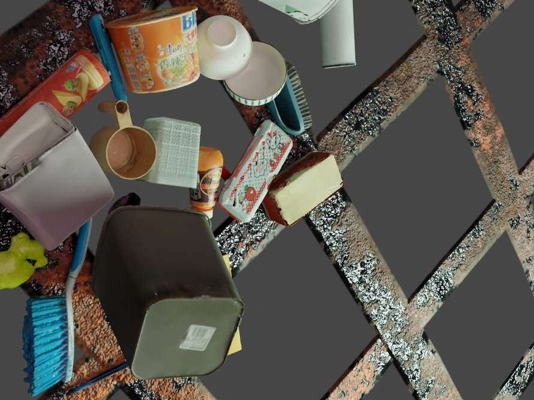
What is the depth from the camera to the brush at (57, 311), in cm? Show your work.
Opposite edges: (83, 224), (63, 382)
True size across the view ≈ 26.3 cm
Apparent size = sqrt((83 - 63)^2 + (382 - 224)^2) = 159 px
Focal length ≈ 550 px
Depth = focal length * true size / apparent size = 550 * 26.3 / 159 = 91.0 cm
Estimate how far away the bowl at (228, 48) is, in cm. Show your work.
Opposite edges: (223, 15), (223, 80)
True size across the view ≈ 11.3 cm
Apparent size = 80 - 15 = 65 px
Depth = focal length * true size / apparent size = 550 * 11.3 / 65 = 95.6 cm
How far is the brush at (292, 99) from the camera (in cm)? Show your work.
Opposite edges: (286, 63), (308, 129)
True size across the view ≈ 13.6 cm
Apparent size = sqrt((308 - 286)^2 + (129 - 63)^2) = 70 px
Depth = focal length * true size / apparent size = 550 * 13.6 / 70 = 106.9 cm
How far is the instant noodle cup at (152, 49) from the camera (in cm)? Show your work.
Opposite edges: (105, 25), (197, 25)
True size across the view ≈ 14.9 cm
Apparent size = 197 - 105 = 92 px
Depth = focal length * true size / apparent size = 550 * 14.9 / 92 = 89.1 cm
